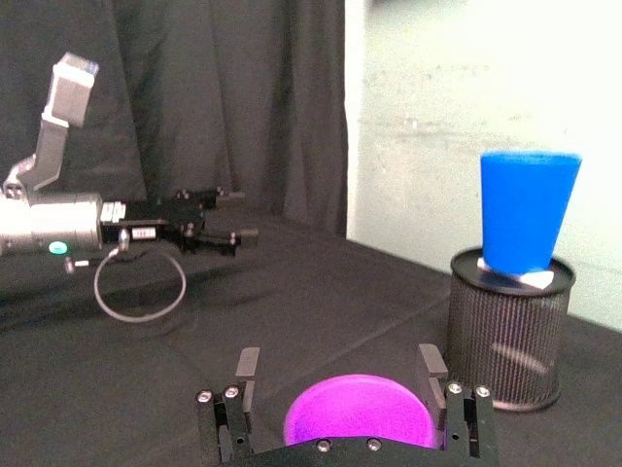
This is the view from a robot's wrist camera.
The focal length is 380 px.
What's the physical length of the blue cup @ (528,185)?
9.2 cm.

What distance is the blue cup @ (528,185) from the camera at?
24.5 cm.

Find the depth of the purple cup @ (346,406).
19.8 cm.

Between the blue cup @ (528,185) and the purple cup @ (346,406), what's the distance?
17.7 cm.

